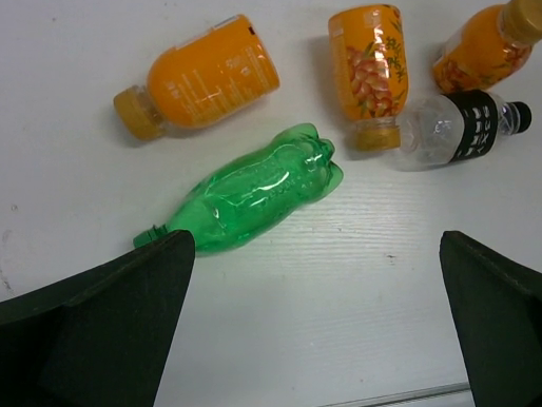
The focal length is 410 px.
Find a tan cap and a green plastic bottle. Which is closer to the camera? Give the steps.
Tan cap: pixel (372, 140), depth ≈ 34.6 cm
Green plastic bottle: pixel (248, 196), depth ≈ 30.0 cm
Depths: 30.0 < 34.6
Closer to the camera: green plastic bottle
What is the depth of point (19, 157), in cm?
30.2
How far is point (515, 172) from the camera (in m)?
0.42
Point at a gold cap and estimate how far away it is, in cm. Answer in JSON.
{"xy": [531, 17], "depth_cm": 31.0}
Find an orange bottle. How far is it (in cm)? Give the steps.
Position in the image: (215, 73)
Opposite edges: (124, 123), (262, 46)
Size in pixels = sqrt((262 - 124)^2 + (123 - 46)^2) = 158 px
Real size ≈ 11.4 cm
Depth = focal length * real size / size in pixels = 410 * 11.4 / 158 = 29.6 cm
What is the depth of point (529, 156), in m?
0.43
